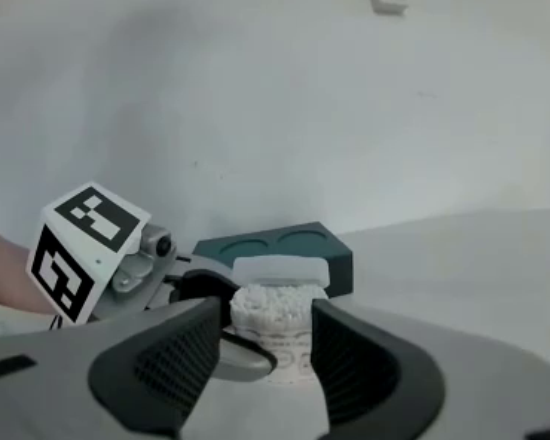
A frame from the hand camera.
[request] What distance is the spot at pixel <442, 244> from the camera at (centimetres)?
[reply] Roughly 40.7 centimetres.
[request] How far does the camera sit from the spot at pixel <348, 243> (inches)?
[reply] Roughly 19.2 inches.
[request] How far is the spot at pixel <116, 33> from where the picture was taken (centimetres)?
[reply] Roughly 36.7 centimetres.
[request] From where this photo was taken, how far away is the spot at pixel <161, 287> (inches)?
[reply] Roughly 6.5 inches.
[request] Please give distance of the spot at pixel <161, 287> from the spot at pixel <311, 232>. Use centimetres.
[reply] Roughly 28.2 centimetres.
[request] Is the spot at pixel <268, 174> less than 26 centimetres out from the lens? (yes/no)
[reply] No.
